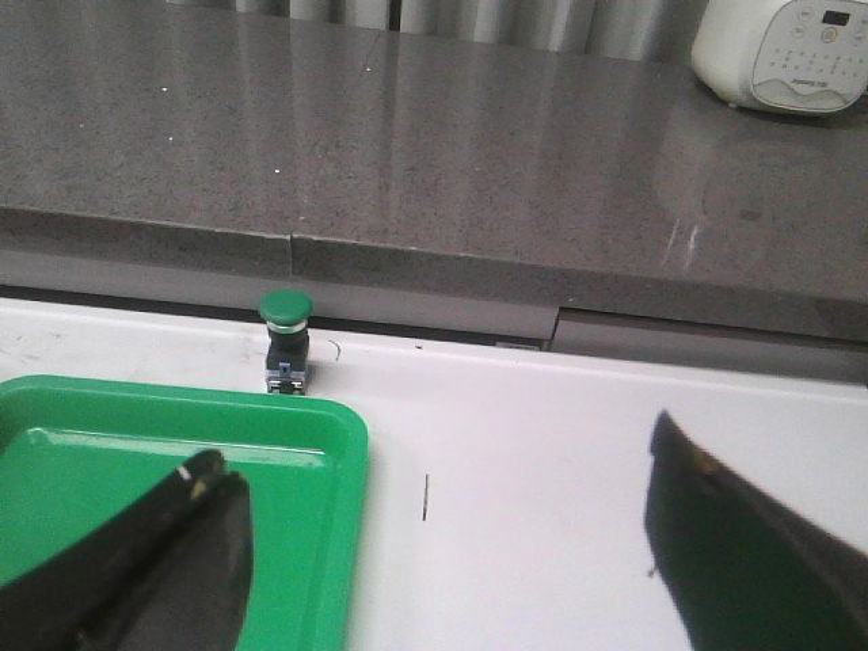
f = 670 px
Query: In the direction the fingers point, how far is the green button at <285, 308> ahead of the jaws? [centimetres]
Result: 35.1 centimetres.
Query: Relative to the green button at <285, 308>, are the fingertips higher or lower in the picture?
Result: Lower.
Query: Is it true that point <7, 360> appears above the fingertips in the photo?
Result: Yes.
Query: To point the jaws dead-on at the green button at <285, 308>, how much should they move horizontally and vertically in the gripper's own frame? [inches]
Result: Left: 4.3 inches; down: 3.8 inches.
